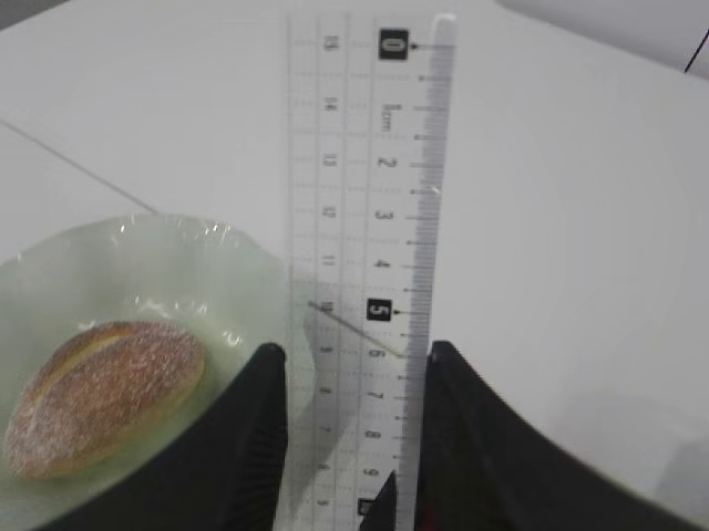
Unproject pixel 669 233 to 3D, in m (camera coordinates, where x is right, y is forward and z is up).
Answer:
(0.290, 0.509, 0.010)

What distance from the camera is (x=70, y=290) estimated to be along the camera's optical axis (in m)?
0.379

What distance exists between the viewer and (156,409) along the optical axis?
319 millimetres

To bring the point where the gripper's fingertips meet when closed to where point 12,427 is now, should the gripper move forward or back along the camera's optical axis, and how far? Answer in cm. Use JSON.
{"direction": "forward", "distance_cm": 18.1}

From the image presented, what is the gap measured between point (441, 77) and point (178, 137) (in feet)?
1.636

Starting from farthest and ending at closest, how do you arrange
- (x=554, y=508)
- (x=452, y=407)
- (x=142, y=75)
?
(x=142, y=75)
(x=452, y=407)
(x=554, y=508)

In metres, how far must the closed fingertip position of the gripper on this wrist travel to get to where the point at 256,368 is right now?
0.025

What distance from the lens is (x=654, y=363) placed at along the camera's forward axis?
41.3cm

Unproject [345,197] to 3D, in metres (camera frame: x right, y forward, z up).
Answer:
(-0.002, 0.106, 0.009)

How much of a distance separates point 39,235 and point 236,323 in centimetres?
19.5

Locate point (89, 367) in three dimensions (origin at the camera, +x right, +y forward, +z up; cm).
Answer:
(-14.9, 30.4, -6.9)

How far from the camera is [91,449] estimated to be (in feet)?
0.977

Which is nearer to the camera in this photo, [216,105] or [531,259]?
[531,259]

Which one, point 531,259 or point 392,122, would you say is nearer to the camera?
point 392,122

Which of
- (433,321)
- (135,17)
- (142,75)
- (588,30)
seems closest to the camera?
(433,321)

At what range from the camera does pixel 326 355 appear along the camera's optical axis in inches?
4.55

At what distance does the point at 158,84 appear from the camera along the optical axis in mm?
605

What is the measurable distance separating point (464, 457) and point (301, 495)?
0.189 feet

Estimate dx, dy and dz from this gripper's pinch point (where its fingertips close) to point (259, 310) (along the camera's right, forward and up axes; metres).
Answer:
(-0.067, 0.261, -0.021)

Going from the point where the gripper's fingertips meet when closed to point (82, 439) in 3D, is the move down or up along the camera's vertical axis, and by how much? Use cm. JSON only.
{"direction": "down", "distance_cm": 7.9}

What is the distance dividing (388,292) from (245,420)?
0.038 m

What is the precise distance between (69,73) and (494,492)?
67.4 centimetres

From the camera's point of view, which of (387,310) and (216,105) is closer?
(387,310)

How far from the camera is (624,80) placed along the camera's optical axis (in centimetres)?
68.3

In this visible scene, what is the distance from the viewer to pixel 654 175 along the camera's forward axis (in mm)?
563

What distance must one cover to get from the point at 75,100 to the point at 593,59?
0.623m

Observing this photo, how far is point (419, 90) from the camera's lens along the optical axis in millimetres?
97
